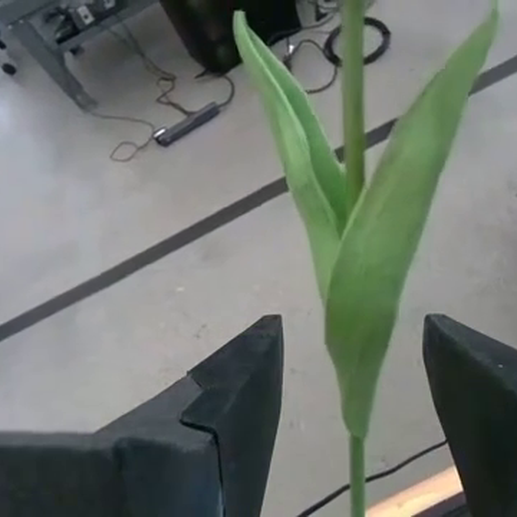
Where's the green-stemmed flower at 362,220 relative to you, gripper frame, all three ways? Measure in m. 0.001 meters right, 0.029 meters up, 0.004 meters forward.
